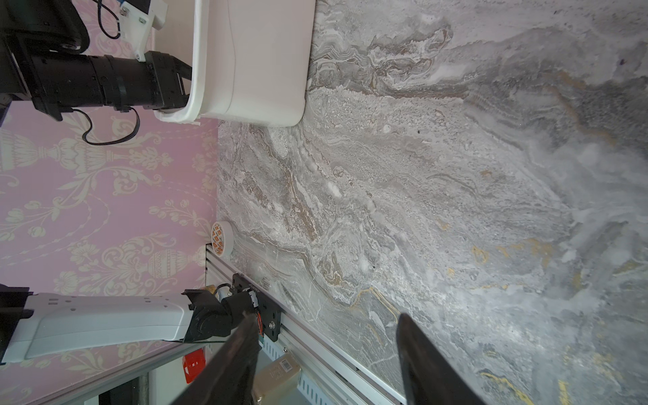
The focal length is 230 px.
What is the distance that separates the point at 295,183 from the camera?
0.42 meters

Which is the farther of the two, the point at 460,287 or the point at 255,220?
the point at 255,220

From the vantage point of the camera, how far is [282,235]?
450 mm

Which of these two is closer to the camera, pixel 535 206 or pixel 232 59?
pixel 535 206

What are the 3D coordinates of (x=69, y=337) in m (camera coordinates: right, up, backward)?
(-0.338, -0.172, -0.301)

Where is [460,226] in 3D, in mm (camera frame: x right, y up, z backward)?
(142, -27, -236)

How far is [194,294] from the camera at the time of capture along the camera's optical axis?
0.45 m

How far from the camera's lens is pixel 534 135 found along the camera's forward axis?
0.20 m

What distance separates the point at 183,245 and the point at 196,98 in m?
0.58

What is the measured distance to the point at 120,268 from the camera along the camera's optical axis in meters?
0.60

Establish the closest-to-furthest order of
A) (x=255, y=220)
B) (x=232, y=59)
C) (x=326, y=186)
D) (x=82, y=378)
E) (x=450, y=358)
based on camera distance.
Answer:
(x=450, y=358)
(x=232, y=59)
(x=326, y=186)
(x=255, y=220)
(x=82, y=378)

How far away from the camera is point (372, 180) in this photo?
30.5 cm

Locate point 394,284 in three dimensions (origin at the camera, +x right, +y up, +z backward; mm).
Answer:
(90, -101, -288)

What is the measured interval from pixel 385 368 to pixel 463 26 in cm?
38.2

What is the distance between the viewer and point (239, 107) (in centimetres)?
31.3

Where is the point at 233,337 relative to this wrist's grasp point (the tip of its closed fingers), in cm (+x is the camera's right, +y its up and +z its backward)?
(-3.3, 0.4, 1.4)

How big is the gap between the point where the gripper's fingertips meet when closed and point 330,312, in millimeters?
298

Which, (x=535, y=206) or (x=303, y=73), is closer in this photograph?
(x=535, y=206)

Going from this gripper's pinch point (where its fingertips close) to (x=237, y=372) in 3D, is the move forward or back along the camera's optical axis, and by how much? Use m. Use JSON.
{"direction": "back", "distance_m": 0.019}

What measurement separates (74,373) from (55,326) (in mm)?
445

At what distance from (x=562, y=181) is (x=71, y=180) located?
831mm

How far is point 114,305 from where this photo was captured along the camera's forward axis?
0.35 m

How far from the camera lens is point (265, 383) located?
376 millimetres

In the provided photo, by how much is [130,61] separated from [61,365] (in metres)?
0.68

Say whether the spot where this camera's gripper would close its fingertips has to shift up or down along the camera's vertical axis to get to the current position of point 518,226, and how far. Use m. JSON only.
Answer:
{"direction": "up", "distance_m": 0.027}

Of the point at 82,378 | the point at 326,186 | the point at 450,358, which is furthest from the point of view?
the point at 82,378

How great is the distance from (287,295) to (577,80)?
461 millimetres
